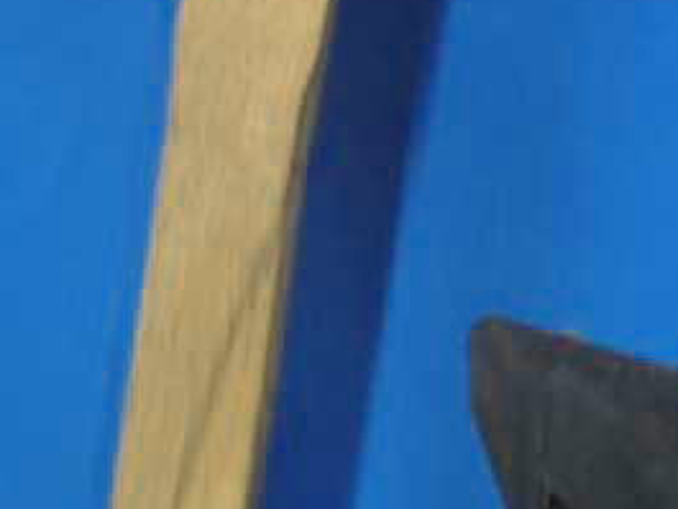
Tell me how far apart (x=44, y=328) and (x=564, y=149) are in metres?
0.08

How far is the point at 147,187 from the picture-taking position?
0.26 m

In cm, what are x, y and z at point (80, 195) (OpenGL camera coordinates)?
(-4.0, 0.9, -25.6)

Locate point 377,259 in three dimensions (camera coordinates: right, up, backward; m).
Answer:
(0.006, -0.001, -0.250)

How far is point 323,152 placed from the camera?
25.7 cm

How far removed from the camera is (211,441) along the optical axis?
222 mm

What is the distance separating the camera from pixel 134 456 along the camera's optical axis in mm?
224

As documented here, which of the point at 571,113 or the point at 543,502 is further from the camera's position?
the point at 571,113

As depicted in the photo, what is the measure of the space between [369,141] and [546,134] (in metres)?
0.03

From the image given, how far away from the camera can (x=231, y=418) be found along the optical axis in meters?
0.22

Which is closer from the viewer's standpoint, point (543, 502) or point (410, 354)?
point (543, 502)

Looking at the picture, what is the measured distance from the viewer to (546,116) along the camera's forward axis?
0.845 ft

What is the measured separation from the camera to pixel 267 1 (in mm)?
245

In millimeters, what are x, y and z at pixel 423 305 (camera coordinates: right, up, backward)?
(12, -8, -246)

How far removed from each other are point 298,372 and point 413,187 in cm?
3.4

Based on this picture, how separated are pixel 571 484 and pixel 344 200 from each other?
0.13 metres

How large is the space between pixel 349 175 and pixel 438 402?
3.9 cm

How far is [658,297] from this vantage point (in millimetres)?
245

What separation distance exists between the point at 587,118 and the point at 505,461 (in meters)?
0.12

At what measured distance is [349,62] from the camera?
26.3 centimetres
